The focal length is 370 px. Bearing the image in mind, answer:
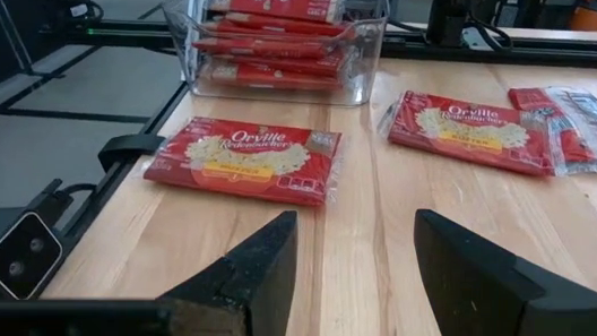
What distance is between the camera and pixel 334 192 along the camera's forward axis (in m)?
0.312

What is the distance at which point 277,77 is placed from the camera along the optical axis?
0.427 metres

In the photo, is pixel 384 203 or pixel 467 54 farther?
pixel 467 54

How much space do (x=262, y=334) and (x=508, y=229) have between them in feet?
0.901

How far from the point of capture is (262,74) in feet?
1.407

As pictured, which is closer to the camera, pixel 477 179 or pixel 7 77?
pixel 477 179

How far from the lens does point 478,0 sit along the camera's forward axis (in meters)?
0.486

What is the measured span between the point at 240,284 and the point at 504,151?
0.349m

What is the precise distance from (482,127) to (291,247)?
34.5 cm

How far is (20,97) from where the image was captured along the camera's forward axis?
2.247 meters

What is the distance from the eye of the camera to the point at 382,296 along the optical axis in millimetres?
238

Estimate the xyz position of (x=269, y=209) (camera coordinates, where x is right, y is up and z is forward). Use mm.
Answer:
(-23, -34, 302)

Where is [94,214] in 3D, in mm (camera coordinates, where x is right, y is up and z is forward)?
(-163, -37, 300)

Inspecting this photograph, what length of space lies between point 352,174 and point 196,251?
150mm

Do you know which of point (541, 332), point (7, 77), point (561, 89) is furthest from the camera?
point (7, 77)

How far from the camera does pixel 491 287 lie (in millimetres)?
64

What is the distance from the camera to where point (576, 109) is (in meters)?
0.391

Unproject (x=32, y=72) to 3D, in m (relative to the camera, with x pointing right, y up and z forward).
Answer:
(-1.762, 0.632, 2.492)

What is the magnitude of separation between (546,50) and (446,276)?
0.600m

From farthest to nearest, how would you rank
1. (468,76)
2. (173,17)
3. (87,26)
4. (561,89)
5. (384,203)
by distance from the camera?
(87,26) → (468,76) → (561,89) → (173,17) → (384,203)

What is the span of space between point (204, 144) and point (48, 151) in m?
1.826

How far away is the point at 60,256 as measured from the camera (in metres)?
0.256

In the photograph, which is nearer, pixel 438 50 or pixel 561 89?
pixel 561 89
